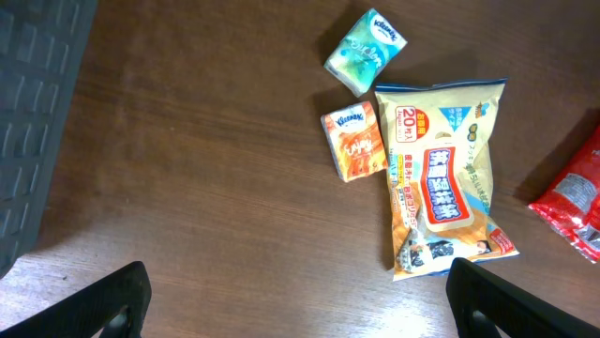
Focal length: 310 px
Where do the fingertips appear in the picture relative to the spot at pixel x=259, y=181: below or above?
below
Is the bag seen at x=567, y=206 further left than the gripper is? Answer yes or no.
no
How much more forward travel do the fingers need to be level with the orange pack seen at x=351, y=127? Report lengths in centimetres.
~23 cm
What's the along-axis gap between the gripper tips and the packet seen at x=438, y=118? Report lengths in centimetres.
~24 cm
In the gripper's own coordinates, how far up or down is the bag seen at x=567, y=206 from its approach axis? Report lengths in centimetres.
down 12 cm
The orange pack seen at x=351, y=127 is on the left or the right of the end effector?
right
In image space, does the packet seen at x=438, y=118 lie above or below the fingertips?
above
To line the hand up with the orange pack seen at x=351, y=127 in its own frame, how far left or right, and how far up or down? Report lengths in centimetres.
right 5 cm, down 3 cm
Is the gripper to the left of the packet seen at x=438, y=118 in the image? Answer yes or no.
yes
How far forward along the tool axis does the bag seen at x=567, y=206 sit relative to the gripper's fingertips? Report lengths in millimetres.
~226 mm
